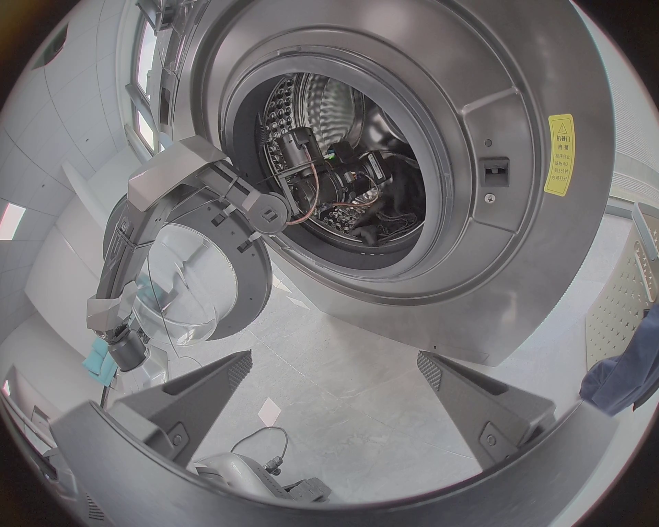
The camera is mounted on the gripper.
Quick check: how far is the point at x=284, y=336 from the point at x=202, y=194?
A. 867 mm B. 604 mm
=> B.
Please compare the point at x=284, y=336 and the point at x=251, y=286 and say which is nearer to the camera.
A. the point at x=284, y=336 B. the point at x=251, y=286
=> B.
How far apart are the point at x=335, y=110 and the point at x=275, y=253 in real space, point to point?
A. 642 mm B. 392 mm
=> B.
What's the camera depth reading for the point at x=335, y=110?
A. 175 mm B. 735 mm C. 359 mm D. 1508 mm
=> C.
